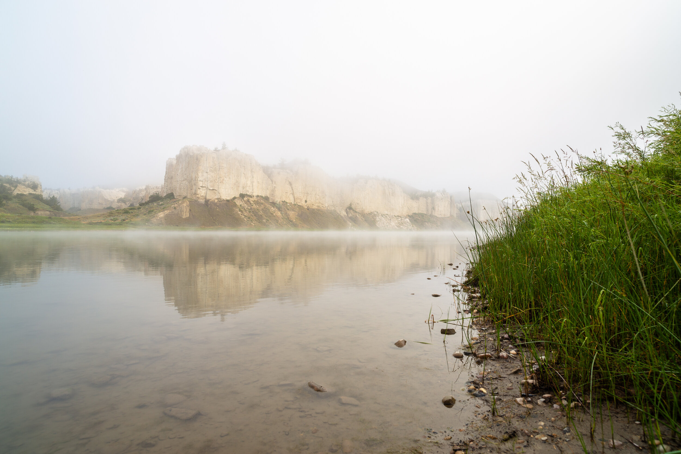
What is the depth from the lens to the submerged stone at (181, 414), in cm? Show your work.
Opposite edges: (164, 410), (198, 414)
Actual size across the line of sight: about 33.3 cm
Size in the image = sqrt((198 - 164)^2 + (414 - 410)^2) = 34 px
Focal length: about 310 px
Distance from the camera = focal length * actual size / size in the image = 310 * 33.3 / 34 = 303.6 cm
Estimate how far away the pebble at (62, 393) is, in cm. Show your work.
Opposite edges: (48, 395), (73, 392)
Actual size across the line of sight: about 27.6 cm
Size in the image = sqrt((73 - 48)^2 + (395 - 392)^2) = 25 px
Distance from the camera = focal length * actual size / size in the image = 310 * 27.6 / 25 = 342.2 cm
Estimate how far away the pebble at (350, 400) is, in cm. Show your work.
Opposite edges: (338, 399), (359, 402)
Actual size across the line of sight: about 21.5 cm
Size in the image = sqrt((359 - 338)^2 + (402 - 399)^2) = 21 px
Distance from the camera = focal length * actual size / size in the image = 310 * 21.5 / 21 = 317.4 cm
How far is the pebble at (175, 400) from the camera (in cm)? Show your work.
Opposite edges: (164, 403), (185, 396)
Actual size across the line of sight: about 23.4 cm
Size in the image = sqrt((185 - 164)^2 + (403 - 396)^2) = 22 px
Distance from the camera = focal length * actual size / size in the image = 310 * 23.4 / 22 = 329.7 cm
